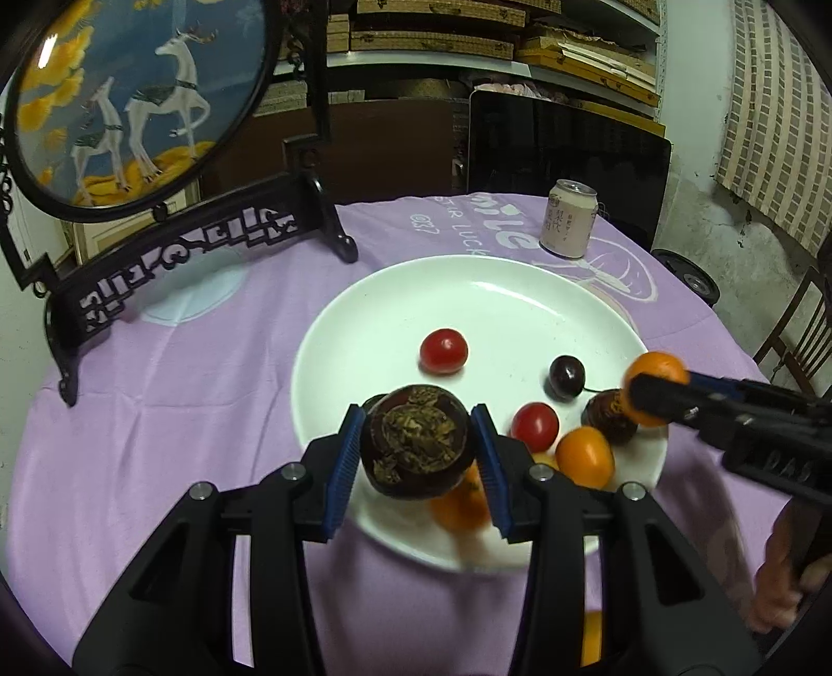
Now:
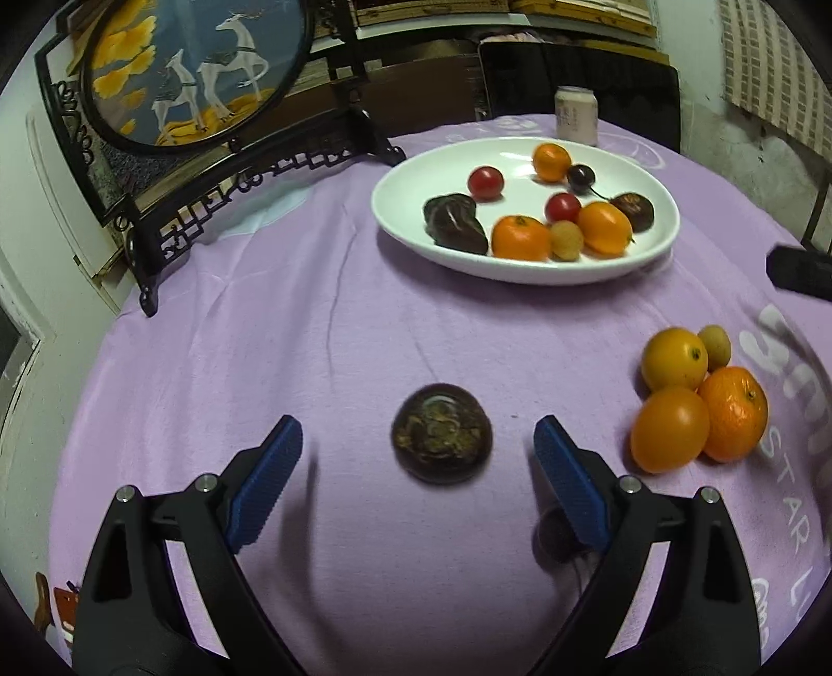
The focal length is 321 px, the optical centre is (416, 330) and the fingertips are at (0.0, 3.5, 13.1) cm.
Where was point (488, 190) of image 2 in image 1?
[446, 364]
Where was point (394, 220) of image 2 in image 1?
[313, 420]
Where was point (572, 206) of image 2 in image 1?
[549, 429]
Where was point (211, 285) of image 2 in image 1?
[123, 411]
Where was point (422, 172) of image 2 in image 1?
[371, 305]
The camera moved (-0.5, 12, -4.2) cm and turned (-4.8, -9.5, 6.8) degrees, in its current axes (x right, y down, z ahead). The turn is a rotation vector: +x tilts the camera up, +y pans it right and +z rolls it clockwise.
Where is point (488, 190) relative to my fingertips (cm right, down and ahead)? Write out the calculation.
Match in image 1: (446, 364)
Lens distortion: too large to triangulate
Estimated depth: about 24.8 cm
Right of the camera: about 6.1 cm
Down from the camera: about -11.8 cm
Offset = (right, down, depth) - fingertips = (6.1, -11.8, 24.8) - (0.0, 3.5, 13.1) = (6.1, -15.3, 11.7) cm
Between the fingers? no
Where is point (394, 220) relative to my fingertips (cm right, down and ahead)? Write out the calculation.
Match in image 1: (313, 420)
Lens distortion: small
With the camera's turn undone = (313, 420) rotated by (4.8, 9.5, -6.8) degrees = (380, 397)
Disparity in y = 397 - 220 = 177 px
Pixels from centre = 397 - 330 = 67 px
Depth = (focal length * move down - pixels from centre * move ahead) / disparity = (321 * 12 - 67 * (-4.2)) / 177 = (3852 - (-281.4)) / 177 = 4133.4 / 177 = 23.4 cm
Right of the camera: about -1.6 cm
Down from the camera: about -8.3 cm
Offset = (right, down, depth) - fingertips = (-1.6, -8.3, 23.4) - (0.0, 3.5, 13.1) = (-1.6, -11.8, 10.3) cm
Between the fingers? no
